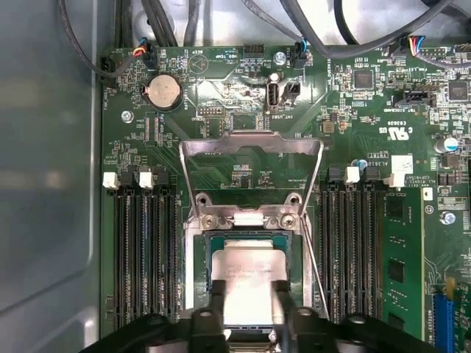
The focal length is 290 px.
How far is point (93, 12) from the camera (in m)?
0.173
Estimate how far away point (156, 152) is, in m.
0.179
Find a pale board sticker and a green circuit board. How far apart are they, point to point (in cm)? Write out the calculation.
Pale board sticker: pixel (401, 163), depth ≈ 17.7 cm
Green circuit board: pixel (358, 104), depth ≈ 17.9 cm
Difference in the image plane ≈ 4.4 cm
Depth difference = 17.9 − 17.7 = 0.2 cm
Distance = √(difference in the image plane² + depth difference²) = √(4.4² + 0.2²) = 4.4 cm
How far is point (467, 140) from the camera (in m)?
0.176
